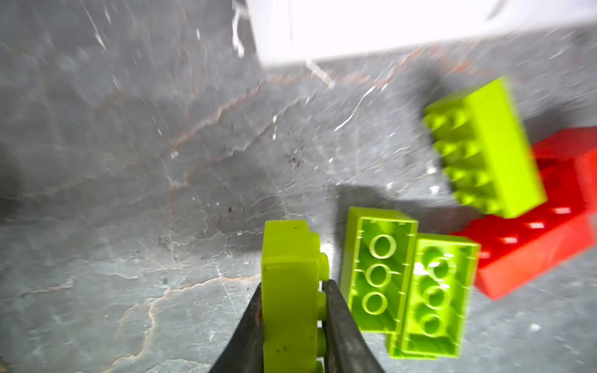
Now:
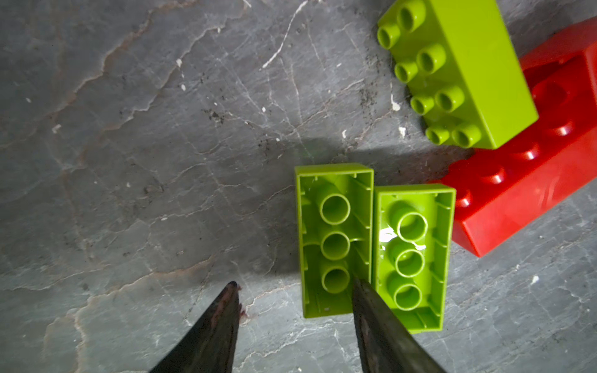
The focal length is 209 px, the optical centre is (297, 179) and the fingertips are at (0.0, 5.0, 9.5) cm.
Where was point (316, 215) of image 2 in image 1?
[365, 249]
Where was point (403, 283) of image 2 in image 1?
[429, 313]
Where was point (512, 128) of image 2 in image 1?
[523, 206]
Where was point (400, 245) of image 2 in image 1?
[428, 281]
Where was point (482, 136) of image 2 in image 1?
[499, 208]
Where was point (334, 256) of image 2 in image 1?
[376, 284]
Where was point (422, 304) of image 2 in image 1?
[442, 333]
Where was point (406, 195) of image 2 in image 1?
[438, 244]
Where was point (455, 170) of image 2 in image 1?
[474, 226]
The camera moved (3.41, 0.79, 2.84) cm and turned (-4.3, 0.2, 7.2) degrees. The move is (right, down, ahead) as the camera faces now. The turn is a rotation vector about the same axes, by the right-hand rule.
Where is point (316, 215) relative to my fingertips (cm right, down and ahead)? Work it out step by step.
Same point in image 1: (365, 249)
Lens distortion: small
Without the rotation = (365, 249) rotated by (4.3, -0.2, -7.2) degrees = (370, 223)
Parallax in x = 370 - 316 = 54 px
Pixels from centre = 370 - 297 = 73 px
Depth = (focal length * move right - pixels from centre * move ahead) / parallax = (209 * 3.41 - 73 * 2.84) / 54 = (712.69 - 207.32) / 54 = 505.37 / 54 = 9.4 cm
Right of the camera = (x - centre x) * depth / focal length = (316 - 297) * 9.4 / 209 = 0.9 cm
Down from the camera = (y - centre y) * depth / focal length = (215 - 179) * 9.4 / 209 = 1.6 cm
Offset = (right, down, depth) - fingertips = (0.9, 1.6, 9.4) - (0.0, 5.0, 9.5) = (0.9, -3.4, -0.1) cm
Between the fingers? no
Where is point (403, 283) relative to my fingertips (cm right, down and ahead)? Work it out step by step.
Same point in image 1: (429, 313)
Lens distortion: small
Without the rotation = (429, 313) rotated by (4.3, -0.2, -7.2) degrees = (437, 275)
Parallax in x = 437 - 403 = 34 px
Pixels from centre = 437 - 297 = 140 px
Depth = (focal length * move right - pixels from centre * move ahead) / parallax = (209 * 3.41 - 140 * 2.84) / 34 = (712.69 - 397.6) / 34 = 315.09 / 34 = 9.3 cm
Right of the camera ~ 4.7 cm
Down from the camera ~ 4.3 cm
Offset = (right, down, depth) - fingertips = (4.7, 4.3, 9.3) - (0.0, 5.0, 9.5) = (4.7, -0.7, -0.2) cm
Between the fingers? maybe
